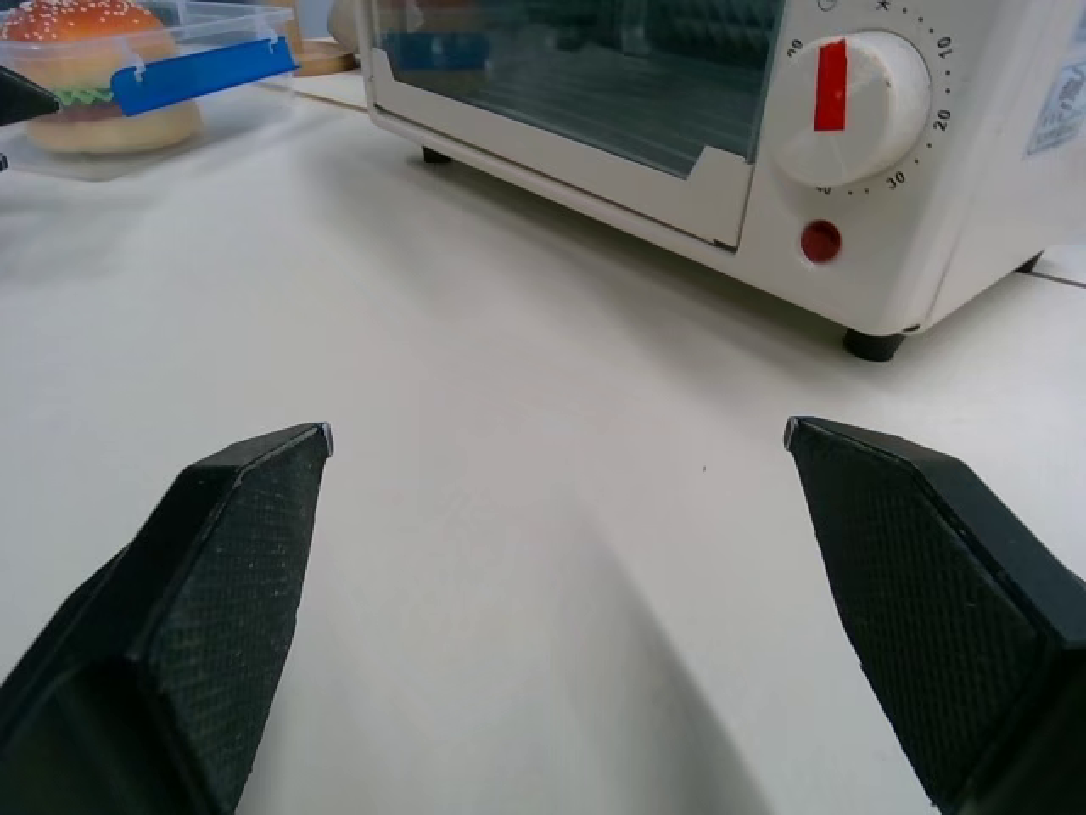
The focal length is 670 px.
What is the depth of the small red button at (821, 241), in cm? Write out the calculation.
Physical size ≈ 1.3 cm
Endpoints: (821, 221), (821, 264)
Size in the image = 264 - 221 = 43 px
Depth = focal length × physical size / size in the image = 670 × 1.3 / 43 = 20.3 cm
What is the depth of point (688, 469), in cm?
18.6
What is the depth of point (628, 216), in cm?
26.2
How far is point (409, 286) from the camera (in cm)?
28.0
